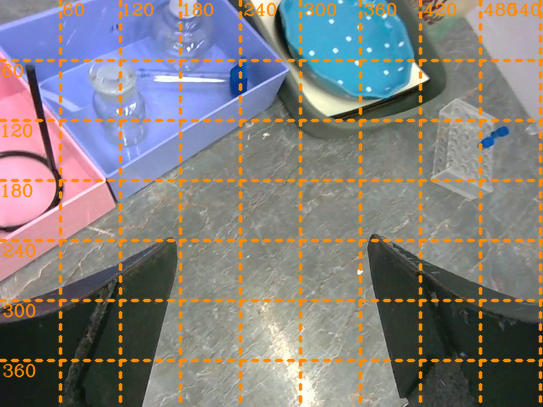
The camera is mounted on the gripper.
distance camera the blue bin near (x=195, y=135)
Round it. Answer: 0.34 metres.
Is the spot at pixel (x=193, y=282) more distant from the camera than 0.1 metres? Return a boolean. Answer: True
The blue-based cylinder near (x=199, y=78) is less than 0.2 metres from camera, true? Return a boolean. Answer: False
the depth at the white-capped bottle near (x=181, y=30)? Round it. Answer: 0.36 metres.
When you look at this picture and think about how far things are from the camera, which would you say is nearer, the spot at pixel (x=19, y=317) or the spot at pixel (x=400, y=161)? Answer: The spot at pixel (x=19, y=317).
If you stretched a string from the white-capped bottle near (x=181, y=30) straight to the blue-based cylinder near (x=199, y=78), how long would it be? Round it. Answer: 0.06 metres.
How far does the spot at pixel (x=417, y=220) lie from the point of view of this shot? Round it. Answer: 0.45 metres.
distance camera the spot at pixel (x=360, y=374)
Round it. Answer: 0.36 metres.
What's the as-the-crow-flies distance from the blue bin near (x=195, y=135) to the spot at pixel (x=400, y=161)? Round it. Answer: 0.29 metres.
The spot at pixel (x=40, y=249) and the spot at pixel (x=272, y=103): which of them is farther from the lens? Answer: The spot at pixel (x=272, y=103).
